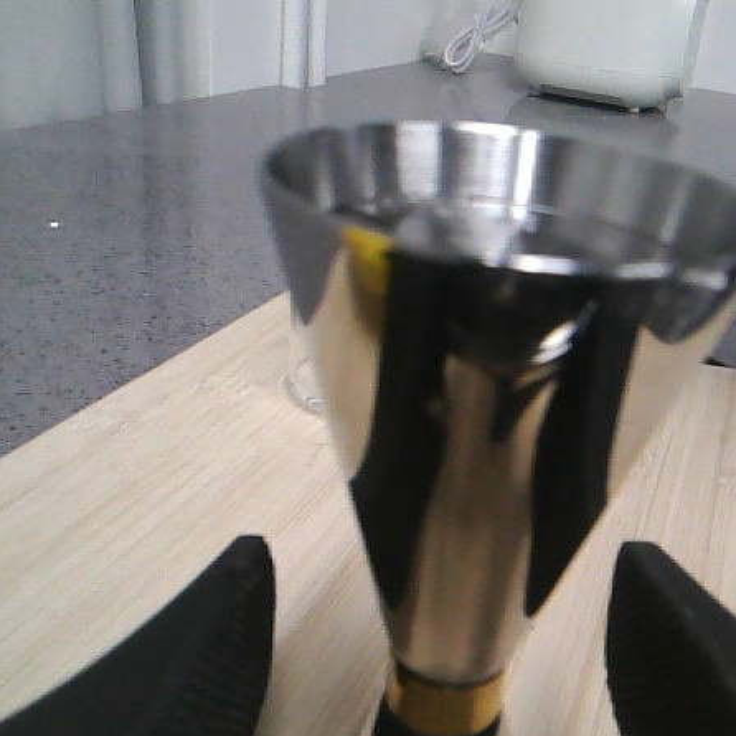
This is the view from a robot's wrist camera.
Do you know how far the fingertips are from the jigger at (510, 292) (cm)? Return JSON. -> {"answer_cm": 7.0}
